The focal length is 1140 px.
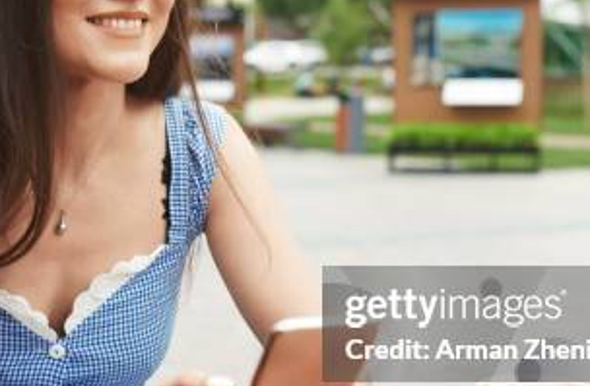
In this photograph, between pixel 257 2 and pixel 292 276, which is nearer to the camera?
pixel 292 276

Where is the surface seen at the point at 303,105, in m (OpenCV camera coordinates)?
(0.24, -2.49, 32.69)

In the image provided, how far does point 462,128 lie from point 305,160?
2.39m

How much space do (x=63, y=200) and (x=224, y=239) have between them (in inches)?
11.0

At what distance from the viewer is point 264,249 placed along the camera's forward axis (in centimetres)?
175

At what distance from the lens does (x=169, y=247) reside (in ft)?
5.55

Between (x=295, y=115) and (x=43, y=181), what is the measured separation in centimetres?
2580

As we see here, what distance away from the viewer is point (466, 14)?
1535cm

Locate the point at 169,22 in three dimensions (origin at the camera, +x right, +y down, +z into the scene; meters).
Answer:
(-0.19, -0.26, 1.75)

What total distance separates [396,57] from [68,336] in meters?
14.5

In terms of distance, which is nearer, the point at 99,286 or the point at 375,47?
the point at 99,286

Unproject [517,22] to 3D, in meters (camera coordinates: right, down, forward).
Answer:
(2.90, -2.24, 15.24)

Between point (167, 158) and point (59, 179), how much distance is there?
0.20 metres

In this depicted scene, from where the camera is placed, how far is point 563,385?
120 cm

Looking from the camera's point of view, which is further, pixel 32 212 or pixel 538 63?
pixel 538 63

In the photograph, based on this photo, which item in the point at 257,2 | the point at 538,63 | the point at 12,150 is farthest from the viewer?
the point at 257,2

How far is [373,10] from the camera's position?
86.6ft

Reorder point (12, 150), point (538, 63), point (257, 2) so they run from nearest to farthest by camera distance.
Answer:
point (12, 150)
point (538, 63)
point (257, 2)

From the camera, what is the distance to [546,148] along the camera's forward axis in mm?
18543

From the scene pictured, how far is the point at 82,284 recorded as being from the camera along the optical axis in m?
1.63

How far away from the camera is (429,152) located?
14481mm

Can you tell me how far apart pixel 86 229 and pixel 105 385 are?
0.23 metres

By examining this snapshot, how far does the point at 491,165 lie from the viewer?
49.0 feet
